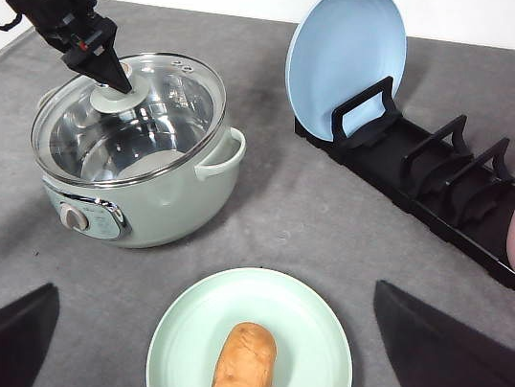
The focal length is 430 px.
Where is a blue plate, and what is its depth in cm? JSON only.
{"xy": [349, 40], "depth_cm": 58.8}
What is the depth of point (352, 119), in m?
0.613
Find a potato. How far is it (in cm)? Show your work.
Location: (243, 368)
Edges: (216, 368), (271, 378)
Apparent size = √((271 − 216)² + (378 − 368)²) = 56 px
Physical size ≈ 5.1 cm
Distance from the camera = focal length × physical size / apparent size = 430 × 5.1 / 56 = 39.2 cm
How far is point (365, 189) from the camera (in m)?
0.568
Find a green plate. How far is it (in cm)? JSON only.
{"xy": [311, 379], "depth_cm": 42.3}
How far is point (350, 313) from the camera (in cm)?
46.5
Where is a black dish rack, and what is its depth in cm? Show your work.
Location: (433, 178)
Edges: (401, 209), (466, 120)
Apparent size = √((466 − 401)² + (209 − 120)²) = 110 px
Physical size ≈ 13.2 cm
Distance from the camera = focal length × physical size / apparent size = 430 × 13.2 / 110 = 51.6 cm
